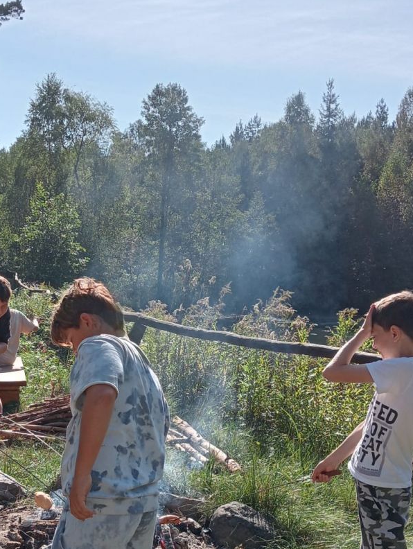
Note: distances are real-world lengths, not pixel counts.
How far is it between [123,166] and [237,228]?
327 inches

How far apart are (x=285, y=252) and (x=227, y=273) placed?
6.63 meters

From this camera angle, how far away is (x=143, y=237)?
4687 cm

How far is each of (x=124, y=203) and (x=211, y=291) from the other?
38.5ft

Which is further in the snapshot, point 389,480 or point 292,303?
point 292,303

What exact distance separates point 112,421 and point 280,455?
13.0 ft

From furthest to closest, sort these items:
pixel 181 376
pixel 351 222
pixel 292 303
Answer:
pixel 351 222 → pixel 292 303 → pixel 181 376

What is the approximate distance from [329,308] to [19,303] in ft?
119

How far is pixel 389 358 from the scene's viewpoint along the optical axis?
3.25 meters

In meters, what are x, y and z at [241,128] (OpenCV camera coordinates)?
(3.34, -14.33, 79.65)

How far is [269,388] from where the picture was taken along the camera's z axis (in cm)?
694

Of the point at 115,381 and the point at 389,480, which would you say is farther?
the point at 389,480

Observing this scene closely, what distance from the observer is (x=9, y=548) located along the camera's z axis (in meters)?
3.93

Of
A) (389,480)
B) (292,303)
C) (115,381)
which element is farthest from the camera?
(292,303)

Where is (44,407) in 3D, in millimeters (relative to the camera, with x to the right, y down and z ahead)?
(-1418, 1169, 6656)

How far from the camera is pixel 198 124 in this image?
157 feet

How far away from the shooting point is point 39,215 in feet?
76.7

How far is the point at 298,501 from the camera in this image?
15.3 feet

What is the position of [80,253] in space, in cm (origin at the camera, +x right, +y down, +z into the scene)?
(-424, -70, 2593)

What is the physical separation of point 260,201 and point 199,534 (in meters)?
48.6

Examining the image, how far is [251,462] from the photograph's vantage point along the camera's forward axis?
5.46m

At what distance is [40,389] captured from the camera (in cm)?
811

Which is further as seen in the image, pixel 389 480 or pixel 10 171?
pixel 10 171
